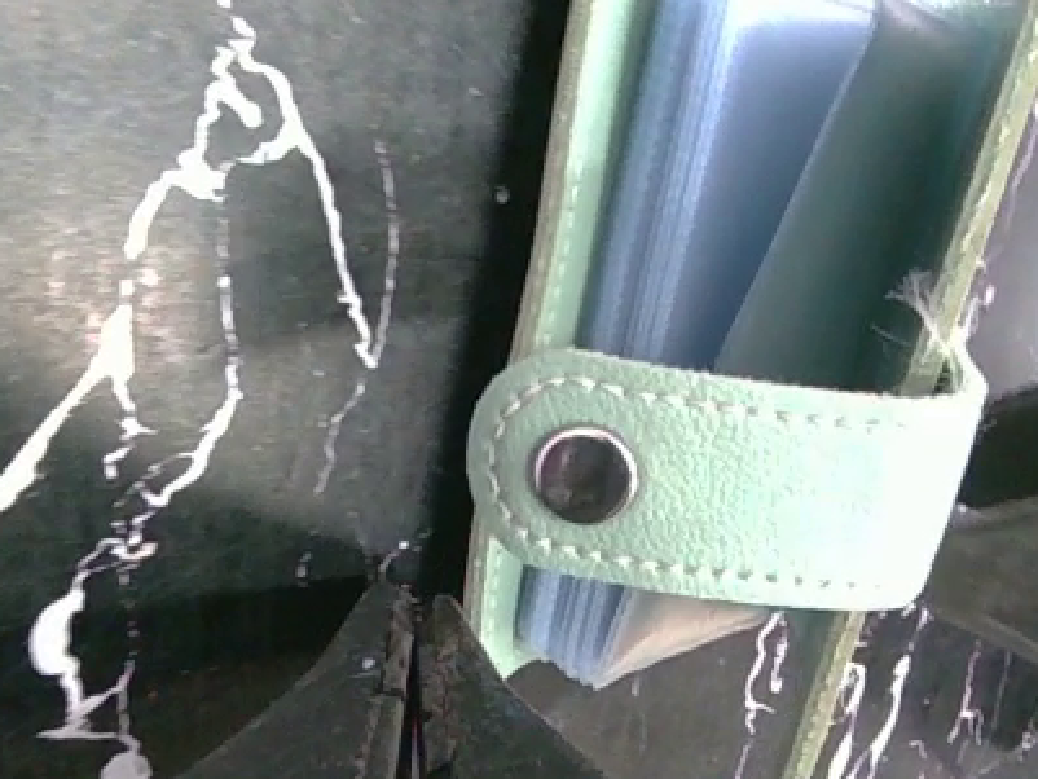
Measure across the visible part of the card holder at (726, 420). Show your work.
Physical size ~ 5.1 cm
Edges: (535, 243), (956, 331)
Apparent size = sqrt((956 - 535)**2 + (331 - 243)**2) = 430 px
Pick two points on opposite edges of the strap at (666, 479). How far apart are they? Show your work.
Physical size ~ 5.1 cm
Edges: (469, 478), (958, 481)
Apparent size = sqrt((958 - 469)**2 + (481 - 478)**2) = 489 px
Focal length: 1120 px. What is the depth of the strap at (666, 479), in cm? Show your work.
Distance = focal length * physical size / apparent size = 1120 * 5.1 / 489 = 11.7 cm
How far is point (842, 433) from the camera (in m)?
0.107
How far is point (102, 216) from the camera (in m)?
0.108
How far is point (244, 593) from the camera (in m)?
0.135
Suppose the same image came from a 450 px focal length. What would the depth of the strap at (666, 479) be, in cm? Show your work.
Distance = focal length * physical size / apparent size = 450 * 5.1 / 489 = 4.7 cm
